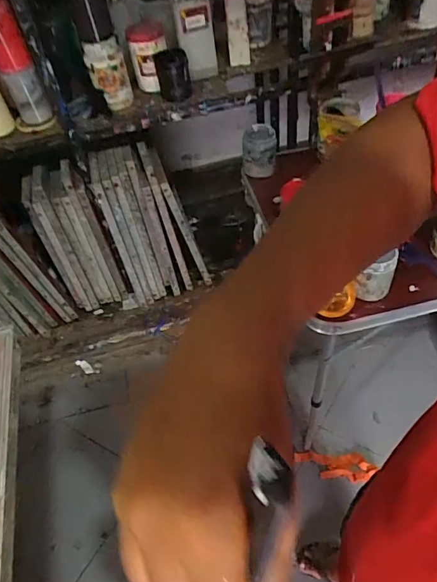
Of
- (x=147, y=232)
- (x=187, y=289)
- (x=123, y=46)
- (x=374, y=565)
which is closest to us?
(x=374, y=565)

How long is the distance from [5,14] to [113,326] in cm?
98.5

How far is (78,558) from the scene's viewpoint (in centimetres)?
129.2

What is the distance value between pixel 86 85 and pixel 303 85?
59.1 centimetres

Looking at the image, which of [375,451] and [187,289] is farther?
[187,289]

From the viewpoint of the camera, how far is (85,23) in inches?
46.27

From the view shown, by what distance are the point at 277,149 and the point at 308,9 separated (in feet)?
1.10

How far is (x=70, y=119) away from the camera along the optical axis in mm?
1298

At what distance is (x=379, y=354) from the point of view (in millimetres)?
1530

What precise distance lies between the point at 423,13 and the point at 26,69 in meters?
1.01

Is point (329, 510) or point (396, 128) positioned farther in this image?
point (329, 510)

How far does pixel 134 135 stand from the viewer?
1355 mm

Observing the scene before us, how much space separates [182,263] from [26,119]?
24.80 inches

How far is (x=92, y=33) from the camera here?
1184 millimetres

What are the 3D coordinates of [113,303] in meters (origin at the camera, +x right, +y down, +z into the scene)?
(-0.387, 0.055, 1.720)

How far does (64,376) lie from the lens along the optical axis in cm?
171.2

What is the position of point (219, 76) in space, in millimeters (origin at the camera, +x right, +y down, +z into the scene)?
(6, -592, 1371)

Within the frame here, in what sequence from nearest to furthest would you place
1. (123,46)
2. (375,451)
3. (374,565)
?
(374,565), (123,46), (375,451)

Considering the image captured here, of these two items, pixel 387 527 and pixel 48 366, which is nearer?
pixel 387 527

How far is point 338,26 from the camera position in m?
1.09

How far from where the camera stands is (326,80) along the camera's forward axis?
1313 millimetres

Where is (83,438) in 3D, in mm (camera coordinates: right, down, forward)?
(-454, 503, 1519)

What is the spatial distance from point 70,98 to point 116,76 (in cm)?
13.4
